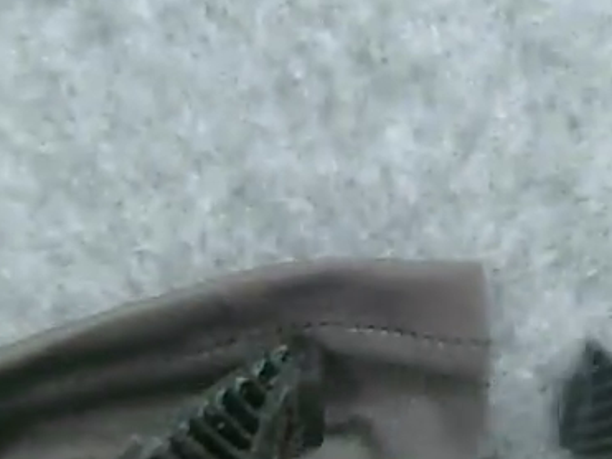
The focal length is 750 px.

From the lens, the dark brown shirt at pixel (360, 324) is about 4.7 in away.
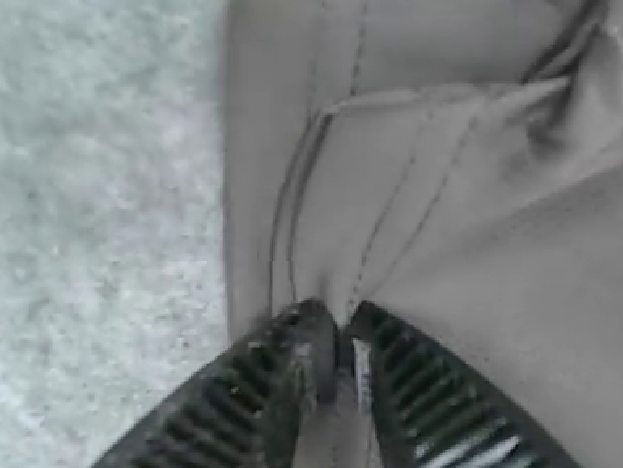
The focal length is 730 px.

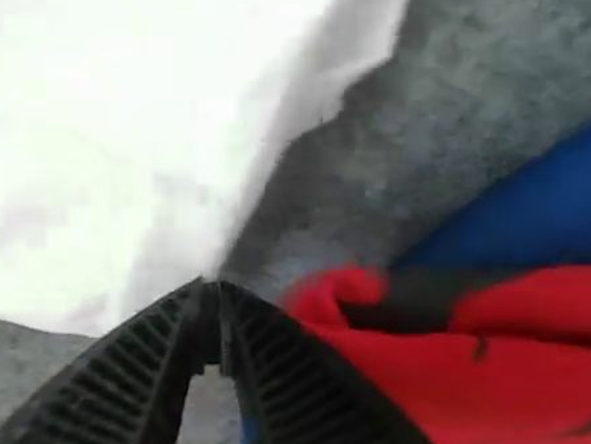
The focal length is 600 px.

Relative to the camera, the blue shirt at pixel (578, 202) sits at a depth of 4.8 in.
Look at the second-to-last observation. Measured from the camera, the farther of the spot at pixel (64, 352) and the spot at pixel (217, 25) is the spot at pixel (64, 352).
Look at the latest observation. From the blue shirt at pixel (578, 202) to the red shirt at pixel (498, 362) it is 1.4 in.
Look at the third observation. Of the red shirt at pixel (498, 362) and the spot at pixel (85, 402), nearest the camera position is the spot at pixel (85, 402).
